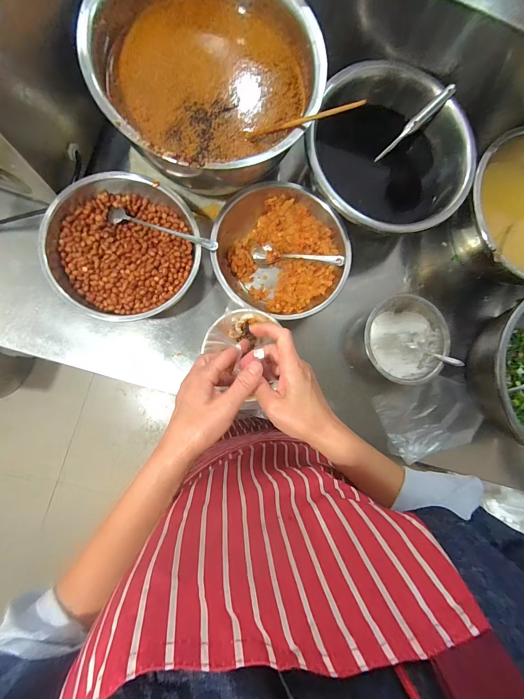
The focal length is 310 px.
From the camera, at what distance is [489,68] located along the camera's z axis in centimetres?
56.8

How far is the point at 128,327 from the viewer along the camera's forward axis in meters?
0.505

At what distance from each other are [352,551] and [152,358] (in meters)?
0.409

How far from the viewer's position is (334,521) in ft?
0.721

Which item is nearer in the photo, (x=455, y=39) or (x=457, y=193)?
(x=457, y=193)

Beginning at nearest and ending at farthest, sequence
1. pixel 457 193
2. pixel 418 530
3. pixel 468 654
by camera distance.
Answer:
pixel 468 654 → pixel 418 530 → pixel 457 193

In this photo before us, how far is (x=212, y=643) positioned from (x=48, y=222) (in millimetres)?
503

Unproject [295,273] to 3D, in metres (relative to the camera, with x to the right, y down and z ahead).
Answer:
(0.058, -0.131, 0.530)

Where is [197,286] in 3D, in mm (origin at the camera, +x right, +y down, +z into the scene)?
(-124, -122, 590)

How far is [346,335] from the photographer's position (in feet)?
1.834

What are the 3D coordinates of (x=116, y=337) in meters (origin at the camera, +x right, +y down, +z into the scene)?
(-0.236, -0.019, 0.499)

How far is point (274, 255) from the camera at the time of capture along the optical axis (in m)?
0.535

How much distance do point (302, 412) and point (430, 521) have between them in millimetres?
134

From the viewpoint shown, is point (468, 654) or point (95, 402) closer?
point (468, 654)

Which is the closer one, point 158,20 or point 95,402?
point 158,20

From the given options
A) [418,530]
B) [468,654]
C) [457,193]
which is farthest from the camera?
[457,193]

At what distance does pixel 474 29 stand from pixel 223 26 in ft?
1.464

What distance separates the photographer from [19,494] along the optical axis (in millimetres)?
1222

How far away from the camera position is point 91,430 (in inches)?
50.17

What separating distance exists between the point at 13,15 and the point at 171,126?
20.6 centimetres

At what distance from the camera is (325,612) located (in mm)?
164

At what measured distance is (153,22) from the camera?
0.449m

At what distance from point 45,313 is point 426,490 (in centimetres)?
58.1
